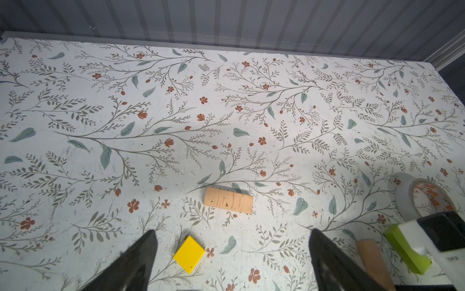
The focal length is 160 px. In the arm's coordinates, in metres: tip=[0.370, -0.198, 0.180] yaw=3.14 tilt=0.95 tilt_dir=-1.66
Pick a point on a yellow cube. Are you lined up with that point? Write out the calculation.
Yellow cube: pixel (189, 254)
Spot straight below the gripper: (216, 238)
Offset right in the image ≈ -0.036 m
Offset up in the image ≈ -0.017 m
Image right, in the arm's axes = (cos(yaw), sin(yaw)) = (cos(3.14), sin(3.14)) = (-1.000, 0.002)
Image up, in the arm's axes = (-sin(yaw), cos(yaw)) = (-0.002, -1.000)
Move = offset right * image right + offset up * image up = -0.036 * (-1.000, 0.002) + (-0.017) * (-0.002, -1.000) = (0.036, 0.017) m
Goal = tip + move = (0.370, -0.198) + (0.036, 0.017) = (0.406, -0.181) m
Length of the move = sqrt(0.036^2 + 0.017^2) = 0.040 m
Lined up (within 0.02 m)? 0.040 >= 0.02, so no
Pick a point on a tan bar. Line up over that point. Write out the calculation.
Tan bar: pixel (228, 204)
Spot straight below the gripper: (216, 238)
Offset right in the image ≈ 0.016 m
Offset up in the image ≈ 0.043 m
Image right, in the arm's axes = (cos(yaw), sin(yaw)) = (cos(3.14), sin(3.14)) = (-1.000, 0.002)
Image up, in the arm's axes = (-sin(yaw), cos(yaw)) = (-0.002, -1.000)
Move = offset right * image right + offset up * image up = 0.016 * (-1.000, 0.002) + 0.043 * (-0.002, -1.000) = (-0.016, -0.043) m
Goal = tip + move = (0.370, -0.198) + (-0.016, -0.043) = (0.354, -0.241) m
Length of the move = sqrt((-0.016)^2 + (-0.043)^2) = 0.046 m
Lined up to begin with (within 0.02 m)? 0.046 >= 0.02, so no
